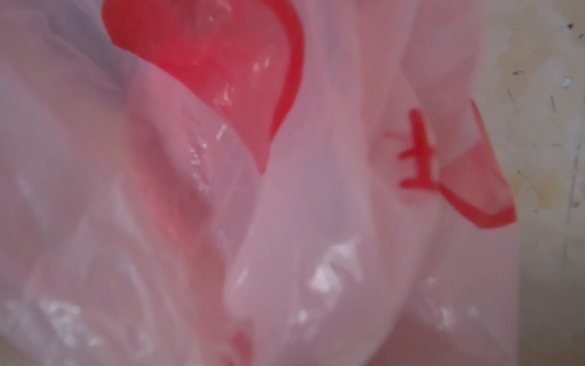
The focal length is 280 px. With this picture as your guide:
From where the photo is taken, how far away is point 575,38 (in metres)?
0.120

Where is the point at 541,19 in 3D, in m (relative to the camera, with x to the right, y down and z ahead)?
(0.096, -0.060, 0.123)

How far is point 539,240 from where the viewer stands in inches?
4.32

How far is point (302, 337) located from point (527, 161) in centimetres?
10.2

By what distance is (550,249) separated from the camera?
0.356 feet

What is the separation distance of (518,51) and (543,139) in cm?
3.5

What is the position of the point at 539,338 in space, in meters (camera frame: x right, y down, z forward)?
(0.082, 0.049, 0.104)

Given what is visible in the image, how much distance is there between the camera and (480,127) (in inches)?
4.82

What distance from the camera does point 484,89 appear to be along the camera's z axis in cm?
12.2

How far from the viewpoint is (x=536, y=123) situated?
0.116 meters

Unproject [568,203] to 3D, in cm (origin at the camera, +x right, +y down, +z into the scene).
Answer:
(9.5, 0.7, 11.0)

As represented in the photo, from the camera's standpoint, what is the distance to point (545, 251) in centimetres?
10.9

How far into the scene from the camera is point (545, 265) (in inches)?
4.25

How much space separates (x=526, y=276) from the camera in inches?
4.26
